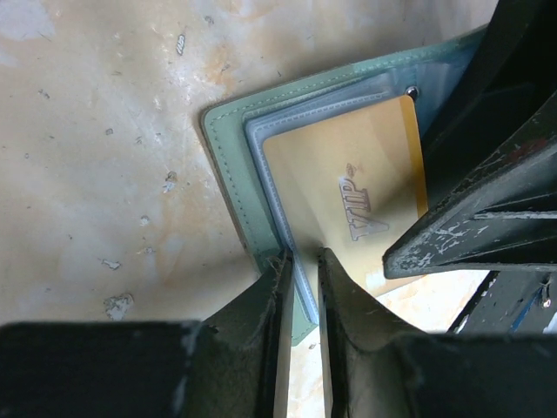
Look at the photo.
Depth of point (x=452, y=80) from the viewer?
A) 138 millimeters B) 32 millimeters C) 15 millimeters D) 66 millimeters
A
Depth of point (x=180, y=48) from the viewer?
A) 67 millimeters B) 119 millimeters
B
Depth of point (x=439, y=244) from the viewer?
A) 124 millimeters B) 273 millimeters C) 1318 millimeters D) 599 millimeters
A
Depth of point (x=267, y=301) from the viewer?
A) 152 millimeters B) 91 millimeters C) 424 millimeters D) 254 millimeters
B
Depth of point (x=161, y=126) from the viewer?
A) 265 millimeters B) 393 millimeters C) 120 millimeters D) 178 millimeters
C
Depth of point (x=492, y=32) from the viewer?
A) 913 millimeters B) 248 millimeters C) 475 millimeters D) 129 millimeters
D
